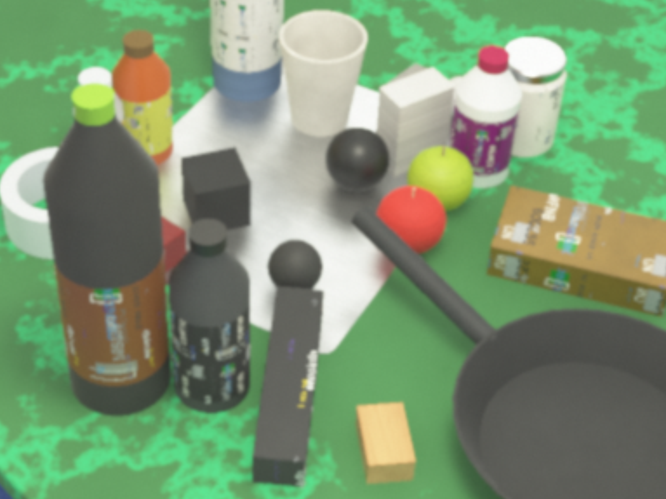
- The spot at pixel (x=353, y=494) and the cup @ (x=322, y=82): which of them is farther from the lens?
= cup @ (x=322, y=82)
- Give me the range from the camera to the box @ (x=585, y=251). In m, please. Number only.
= 1.29
- Give the 3D distance separating the cup @ (x=322, y=82) and the spot at pixel (x=632, y=459). In m, please. Number only.
= 0.48
- How far back from the bottle @ (x=145, y=94) is the spot at pixel (x=473, y=19) along the optical axis in m? Number only.
= 0.27
- How far is the spot at pixel (x=632, y=459) from me, looking through this camera in m? Number only.
= 1.17
- Which one is farther, camera-wise: the spot at pixel (x=475, y=341) or the spot at pixel (x=513, y=146)?
= spot at pixel (x=513, y=146)
- Is the block @ (x=218, y=188) less than 0.6 metres from the camera? (yes/no)
= No
- What's the 3D distance the box @ (x=585, y=251) to the block @ (x=218, y=188) in m? Number only.
= 0.35
